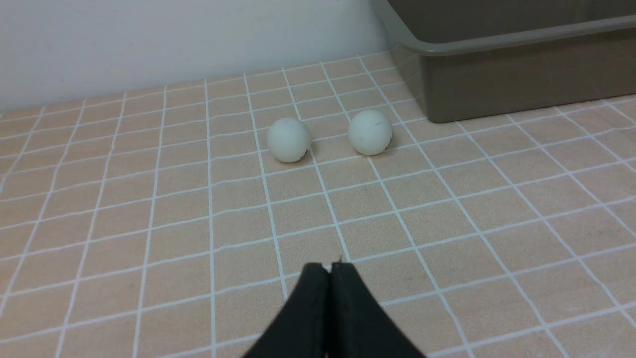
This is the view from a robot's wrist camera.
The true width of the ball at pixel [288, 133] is 3.7 cm.
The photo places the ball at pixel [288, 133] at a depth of 37.9 cm.
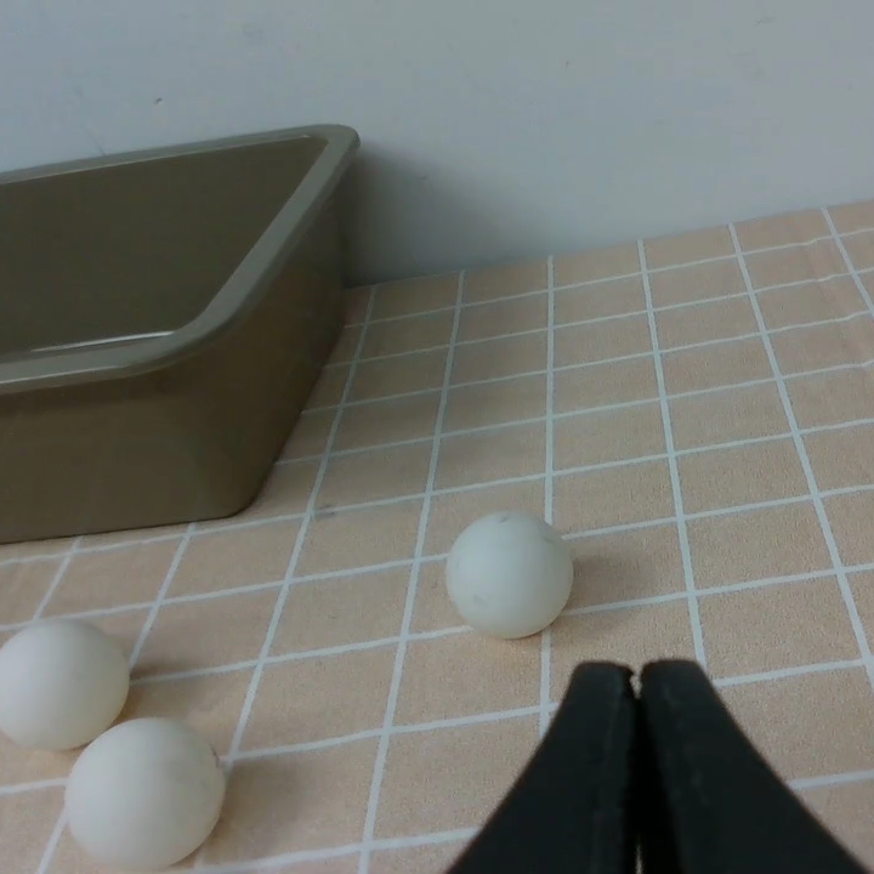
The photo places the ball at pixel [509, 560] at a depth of 33.0 cm.
